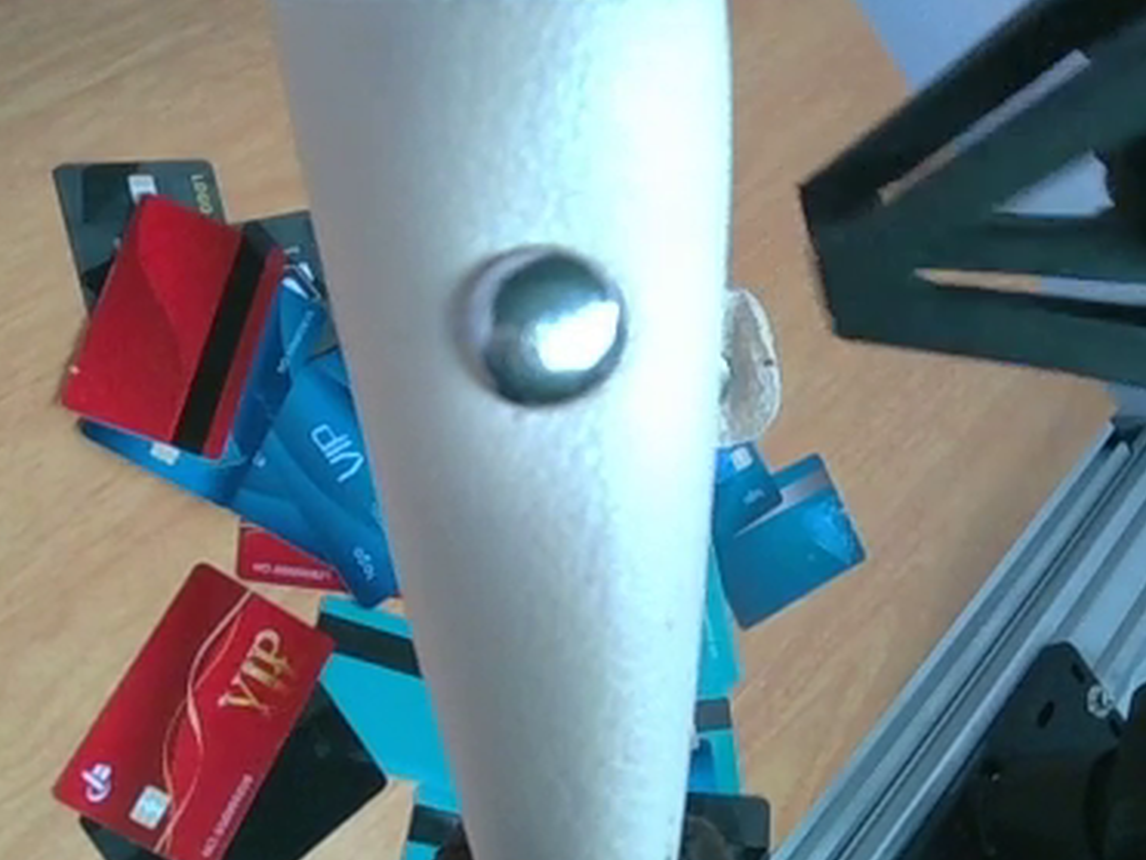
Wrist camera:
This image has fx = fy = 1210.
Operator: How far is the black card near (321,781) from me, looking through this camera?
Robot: Approximately 39.7 centimeters.
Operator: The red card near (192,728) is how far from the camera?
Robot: Approximately 38.0 centimeters.
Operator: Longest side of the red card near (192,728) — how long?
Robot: Approximately 8.3 centimeters.
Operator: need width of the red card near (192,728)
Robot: Approximately 5.5 centimeters.
